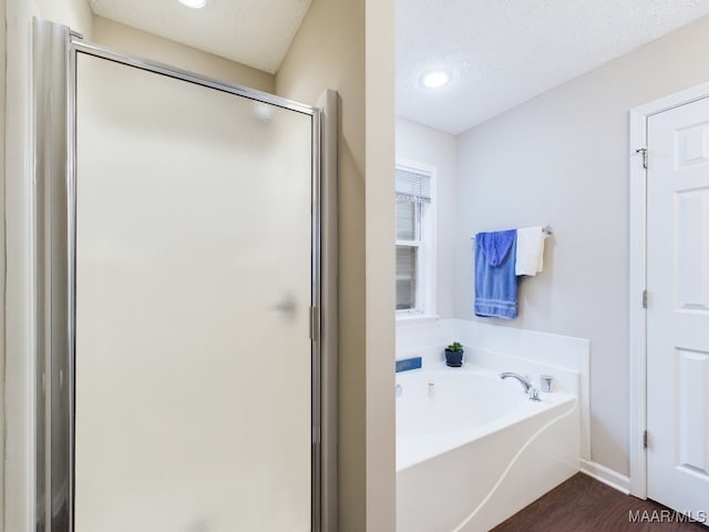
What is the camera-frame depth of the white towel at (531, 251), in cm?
216.2
